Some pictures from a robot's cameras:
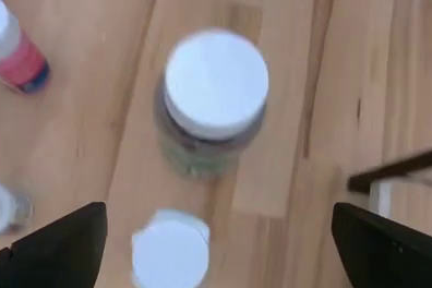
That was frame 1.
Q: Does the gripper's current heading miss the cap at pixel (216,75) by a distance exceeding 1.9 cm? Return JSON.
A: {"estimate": true}
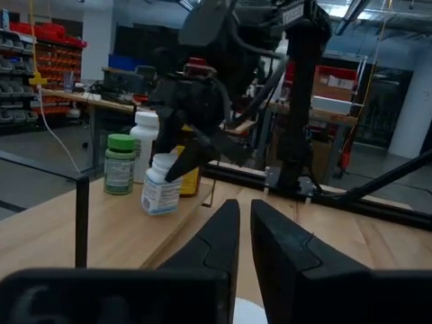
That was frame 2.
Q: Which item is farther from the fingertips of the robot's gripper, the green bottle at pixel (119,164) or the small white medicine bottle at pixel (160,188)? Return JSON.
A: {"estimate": "green bottle"}
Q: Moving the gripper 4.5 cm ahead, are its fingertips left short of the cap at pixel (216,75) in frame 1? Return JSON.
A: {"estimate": true}
